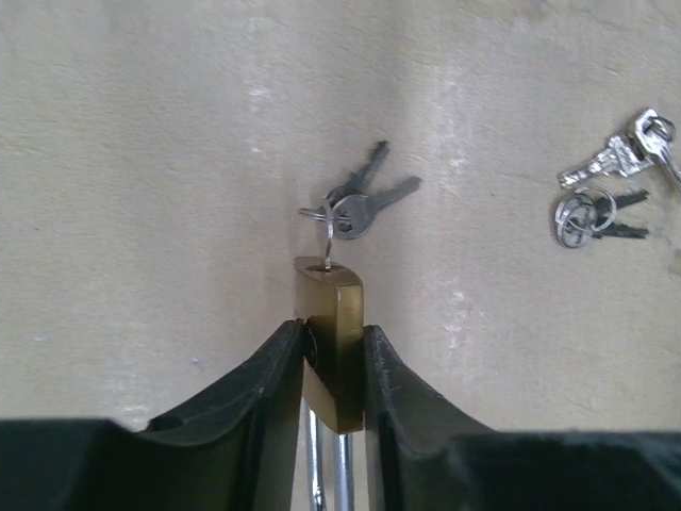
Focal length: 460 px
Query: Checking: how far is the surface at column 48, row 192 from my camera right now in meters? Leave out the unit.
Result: 0.169
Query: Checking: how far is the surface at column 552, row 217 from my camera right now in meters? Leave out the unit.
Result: 0.189
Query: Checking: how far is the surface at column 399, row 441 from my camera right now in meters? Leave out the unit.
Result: 0.060
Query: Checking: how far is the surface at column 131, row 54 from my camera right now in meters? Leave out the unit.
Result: 0.165
